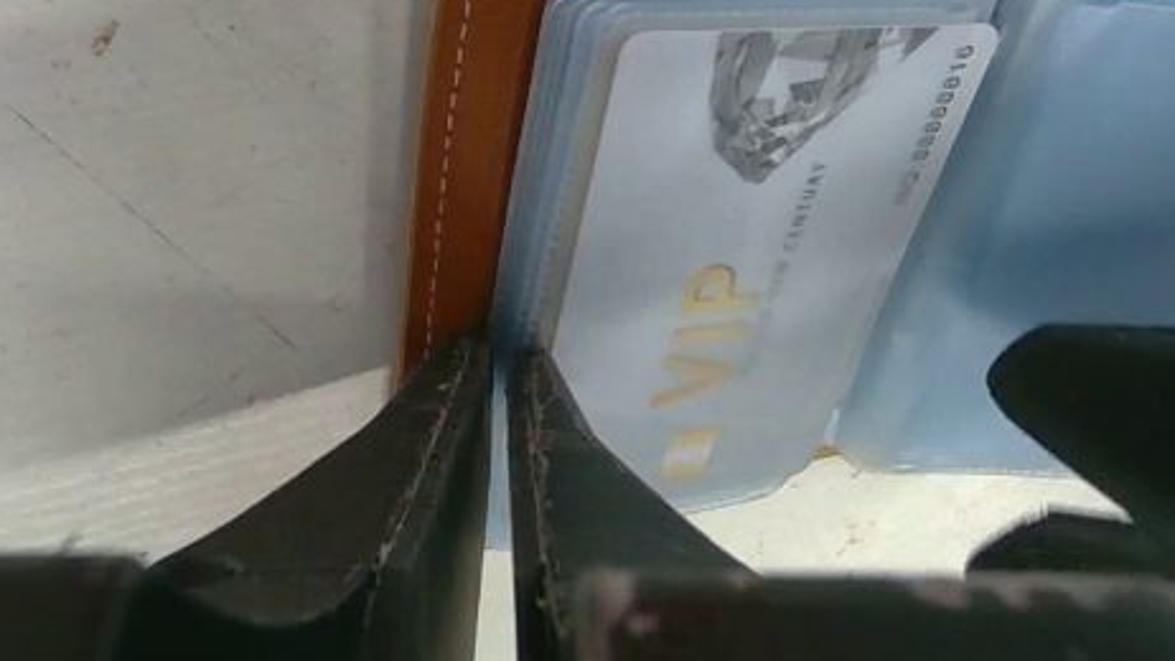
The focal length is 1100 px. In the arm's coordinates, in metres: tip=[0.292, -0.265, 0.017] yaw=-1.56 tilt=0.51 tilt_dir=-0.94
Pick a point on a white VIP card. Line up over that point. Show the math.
White VIP card: pixel (774, 136)
Spot straight below the gripper: (471, 327)
Offset right in the picture ≈ 0.034 m
Offset up in the picture ≈ 0.031 m
Picture right, in the arm's axes = (cos(yaw), sin(yaw)) = (cos(-1.56), sin(-1.56)) = (0.011, -1.000)
Picture up, in the arm's axes = (-sin(yaw), cos(yaw)) = (1.000, 0.011)
Move = offset right × picture right + offset up × picture up = 0.034 × (0.011, -1.000) + 0.031 × (1.000, 0.011) = (0.031, -0.034) m
New position = tip + move = (0.292, -0.265) + (0.031, -0.034) = (0.323, -0.299) m
Length of the move = √(0.031² + (-0.034)²) = 0.046 m
Lined up before moving (within 0.02 m)? 0.046 ≥ 0.02, so no
